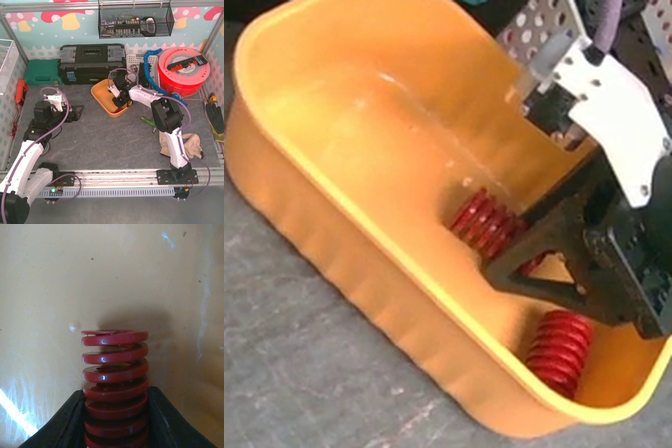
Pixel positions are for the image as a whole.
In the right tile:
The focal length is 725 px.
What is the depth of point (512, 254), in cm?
37.7
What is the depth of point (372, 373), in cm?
34.1
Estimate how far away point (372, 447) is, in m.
0.322
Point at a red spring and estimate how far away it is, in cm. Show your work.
Position in the image: (480, 221)
Endpoints: (470, 244), (502, 206)
Apparent size = sqrt((502 - 470)^2 + (244 - 206)^2) = 50 px
Actual size: about 2.8 cm
Distance from the camera = focal length * actual size / apparent size = 725 * 2.8 / 50 = 40.6 cm
